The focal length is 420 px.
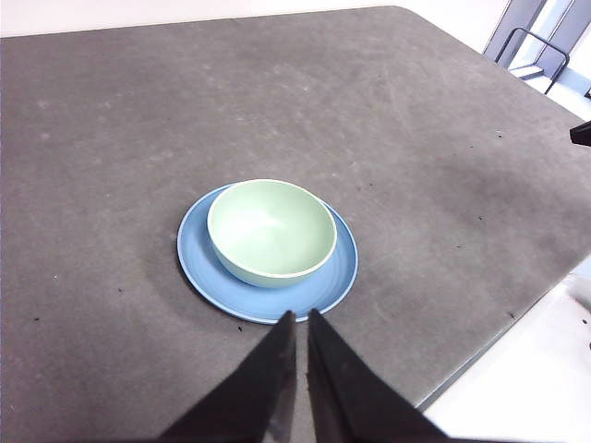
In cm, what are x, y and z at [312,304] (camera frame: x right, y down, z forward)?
(1.1, 8.7, 44.3)

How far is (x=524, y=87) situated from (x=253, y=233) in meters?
0.809

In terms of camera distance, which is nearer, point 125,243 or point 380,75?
point 125,243

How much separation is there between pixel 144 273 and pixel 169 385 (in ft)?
0.401

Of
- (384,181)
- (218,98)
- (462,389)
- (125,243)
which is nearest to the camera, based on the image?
(462,389)

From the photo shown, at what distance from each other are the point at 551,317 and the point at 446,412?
0.681 feet

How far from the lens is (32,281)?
1.323 ft

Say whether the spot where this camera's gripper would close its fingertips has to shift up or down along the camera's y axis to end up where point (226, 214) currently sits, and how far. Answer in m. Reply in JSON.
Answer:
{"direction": "up", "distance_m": 0.038}

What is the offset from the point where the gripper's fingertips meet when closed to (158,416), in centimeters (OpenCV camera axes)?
(-11.9, 13.0, 22.3)

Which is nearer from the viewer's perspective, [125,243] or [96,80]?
[125,243]

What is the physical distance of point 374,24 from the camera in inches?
40.72

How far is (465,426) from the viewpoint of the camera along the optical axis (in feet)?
1.301

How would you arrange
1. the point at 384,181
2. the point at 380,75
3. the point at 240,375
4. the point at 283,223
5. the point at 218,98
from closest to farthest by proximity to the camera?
the point at 240,375 < the point at 283,223 < the point at 384,181 < the point at 218,98 < the point at 380,75

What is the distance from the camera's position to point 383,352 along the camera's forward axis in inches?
16.92

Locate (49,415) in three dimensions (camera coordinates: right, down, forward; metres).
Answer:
(-0.199, 0.153, 0.330)

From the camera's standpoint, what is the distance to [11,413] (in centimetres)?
32.5

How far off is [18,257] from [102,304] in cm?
10.0

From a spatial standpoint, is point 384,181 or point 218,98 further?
point 218,98

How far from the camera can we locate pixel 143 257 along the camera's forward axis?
1.465 feet

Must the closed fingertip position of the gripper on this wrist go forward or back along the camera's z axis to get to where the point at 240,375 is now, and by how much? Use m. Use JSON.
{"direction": "back", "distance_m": 0.037}

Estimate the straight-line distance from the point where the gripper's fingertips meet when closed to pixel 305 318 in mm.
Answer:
312

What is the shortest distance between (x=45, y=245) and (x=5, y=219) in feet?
0.188

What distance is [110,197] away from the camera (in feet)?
1.614

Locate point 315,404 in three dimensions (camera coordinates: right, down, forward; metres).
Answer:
(0.003, 0.047, 0.108)

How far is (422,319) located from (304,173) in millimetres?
254

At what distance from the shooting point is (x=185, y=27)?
815 mm

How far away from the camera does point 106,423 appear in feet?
1.100
